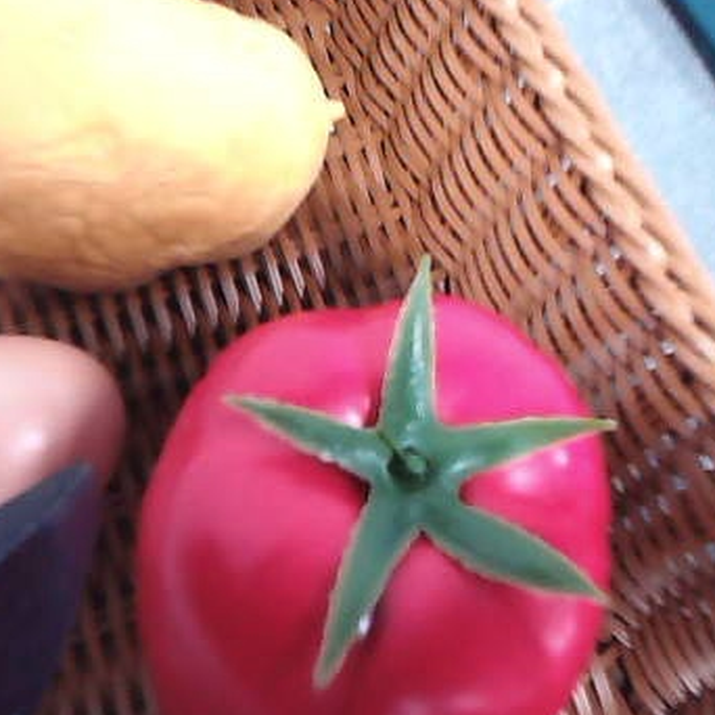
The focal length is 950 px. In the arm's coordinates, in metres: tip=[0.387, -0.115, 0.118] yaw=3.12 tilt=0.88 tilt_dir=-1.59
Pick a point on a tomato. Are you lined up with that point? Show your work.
Tomato: at (379, 529)
Going straight down, the gripper lands at: (432, 514)
Offset right in the picture ≈ -0.007 m
Offset up in the picture ≈ -0.002 m
Picture right, in the arm's axes = (cos(yaw), sin(yaw)) = (cos(3.12), sin(3.12)) = (-1.000, 0.022)
Picture up, in the arm's axes = (-sin(yaw), cos(yaw)) = (-0.022, -1.000)
Move = offset right * picture right + offset up * picture up = -0.007 * (-1.000, 0.022) + (-0.002) * (-0.022, -1.000) = (0.007, 0.002) m
Goal = tip + move = (0.387, -0.115) + (0.007, 0.002) = (0.394, -0.113) m
Length of the move = sqrt(0.007^2 + 0.002^2) = 0.007 m
Lined up (within 0.02 m)? 0.007 < 0.02, so yes
